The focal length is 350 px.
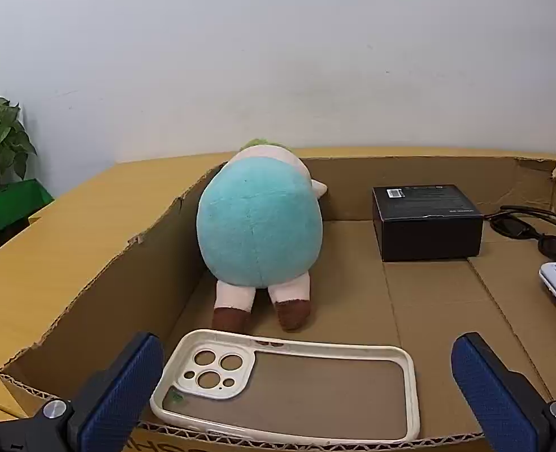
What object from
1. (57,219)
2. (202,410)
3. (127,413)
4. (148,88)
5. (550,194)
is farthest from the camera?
(148,88)

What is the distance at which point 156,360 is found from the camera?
0.099 metres

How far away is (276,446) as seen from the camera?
83mm

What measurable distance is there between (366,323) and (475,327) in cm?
8.2

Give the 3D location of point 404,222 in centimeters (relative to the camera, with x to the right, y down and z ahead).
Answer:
(11.3, -0.4, 29.5)

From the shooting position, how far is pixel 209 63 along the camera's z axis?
786mm

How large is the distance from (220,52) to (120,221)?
520 millimetres

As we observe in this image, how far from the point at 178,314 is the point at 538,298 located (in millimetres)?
298

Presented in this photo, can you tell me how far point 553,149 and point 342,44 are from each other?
2.251 feet

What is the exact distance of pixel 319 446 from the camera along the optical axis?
0.265ft

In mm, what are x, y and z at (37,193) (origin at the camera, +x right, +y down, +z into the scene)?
(-775, -107, 913)

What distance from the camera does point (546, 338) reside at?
7.35 inches

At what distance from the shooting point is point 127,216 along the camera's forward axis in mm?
490

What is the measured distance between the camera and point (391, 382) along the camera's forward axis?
0.606 feet

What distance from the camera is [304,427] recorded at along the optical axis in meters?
0.163

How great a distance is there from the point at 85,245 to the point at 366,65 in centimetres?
71.0

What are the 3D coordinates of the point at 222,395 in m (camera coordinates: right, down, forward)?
(-0.034, 0.100, 0.187)

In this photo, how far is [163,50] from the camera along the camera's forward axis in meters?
0.779

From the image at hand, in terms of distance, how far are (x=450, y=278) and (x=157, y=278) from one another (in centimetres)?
24.1

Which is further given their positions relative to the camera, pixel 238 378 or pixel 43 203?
pixel 43 203

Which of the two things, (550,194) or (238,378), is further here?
(550,194)

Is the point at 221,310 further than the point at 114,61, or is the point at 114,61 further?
the point at 114,61

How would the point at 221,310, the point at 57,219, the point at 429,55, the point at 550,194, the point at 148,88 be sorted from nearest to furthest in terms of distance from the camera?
the point at 221,310 < the point at 550,194 < the point at 57,219 < the point at 429,55 < the point at 148,88
